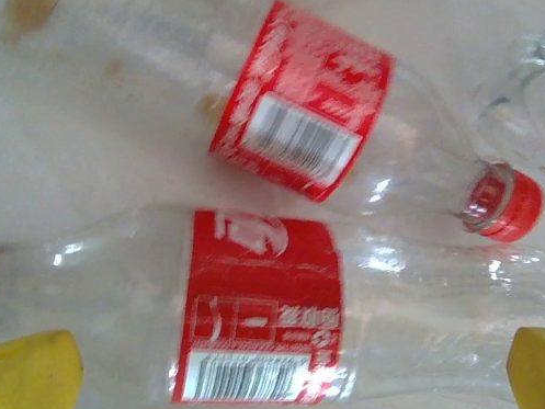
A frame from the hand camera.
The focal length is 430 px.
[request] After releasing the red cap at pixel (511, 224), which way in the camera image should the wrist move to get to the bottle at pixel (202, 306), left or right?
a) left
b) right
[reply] a)
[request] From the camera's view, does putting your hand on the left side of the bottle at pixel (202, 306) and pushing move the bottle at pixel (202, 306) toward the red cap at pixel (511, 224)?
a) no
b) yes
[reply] b)
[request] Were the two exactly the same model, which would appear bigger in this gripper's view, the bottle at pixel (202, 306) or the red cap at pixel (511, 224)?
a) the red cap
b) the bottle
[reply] b)
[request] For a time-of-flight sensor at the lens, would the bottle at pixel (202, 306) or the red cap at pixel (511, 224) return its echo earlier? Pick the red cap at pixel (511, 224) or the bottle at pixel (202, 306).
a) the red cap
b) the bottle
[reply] b)
